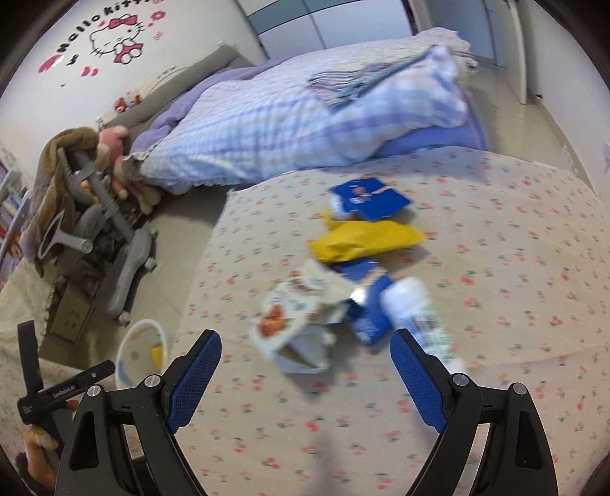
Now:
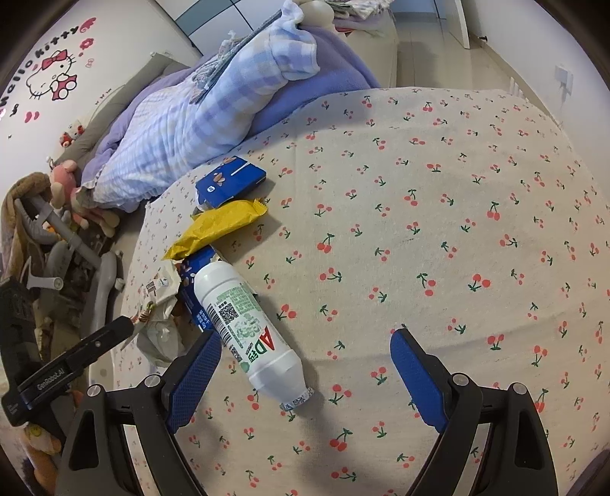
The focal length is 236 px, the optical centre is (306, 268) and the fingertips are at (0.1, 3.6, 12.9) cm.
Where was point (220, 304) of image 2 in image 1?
[420, 315]
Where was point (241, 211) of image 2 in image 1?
[403, 233]
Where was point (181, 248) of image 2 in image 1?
[338, 252]
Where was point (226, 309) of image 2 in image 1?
[426, 320]
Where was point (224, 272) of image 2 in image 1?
[422, 287]
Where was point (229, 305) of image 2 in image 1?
[429, 316]
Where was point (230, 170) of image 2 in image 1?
[370, 188]
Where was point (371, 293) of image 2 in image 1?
[500, 320]
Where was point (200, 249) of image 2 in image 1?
[357, 258]
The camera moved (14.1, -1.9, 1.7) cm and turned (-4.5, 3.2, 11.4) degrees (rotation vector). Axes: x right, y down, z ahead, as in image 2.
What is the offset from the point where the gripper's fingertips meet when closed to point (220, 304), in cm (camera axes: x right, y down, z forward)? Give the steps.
In image 1: (420, 315)
Lens distortion: too large to triangulate
Estimated depth ~ 14.8 cm
Right of the camera ~ -5.8 cm
Down from the camera ~ 2.4 cm
Offset = (right, down, depth) - fingertips = (-5.8, 2.4, 14.8) - (0.1, 3.6, 12.9) = (-5.9, -1.2, 1.9) cm
Between the fingers? no
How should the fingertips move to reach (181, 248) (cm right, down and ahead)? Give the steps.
In image 1: (338, 252)
Lens distortion: too large to triangulate
Estimated depth ~ 22.0 cm
Right of the camera ~ -13.1 cm
Down from the camera ~ -2.1 cm
Offset = (right, down, depth) - fingertips = (-13.1, -2.1, 22.0) - (0.1, 3.6, 12.9) = (-13.2, -5.7, 9.1) cm
Between the fingers? no
